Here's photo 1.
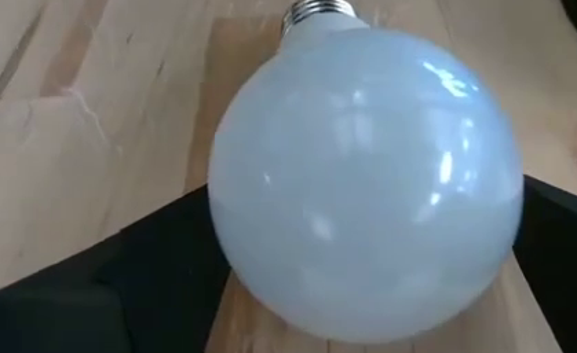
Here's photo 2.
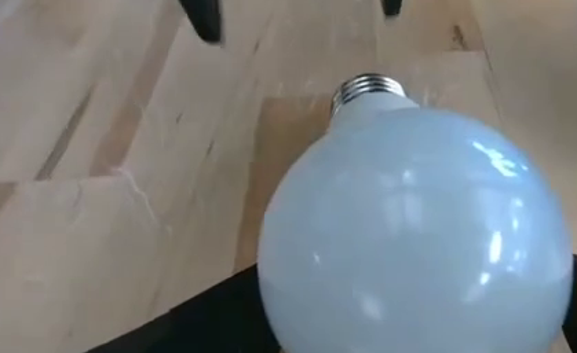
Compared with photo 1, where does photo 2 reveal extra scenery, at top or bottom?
Top
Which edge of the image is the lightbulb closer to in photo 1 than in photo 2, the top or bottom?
Top
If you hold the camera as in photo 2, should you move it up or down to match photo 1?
Down
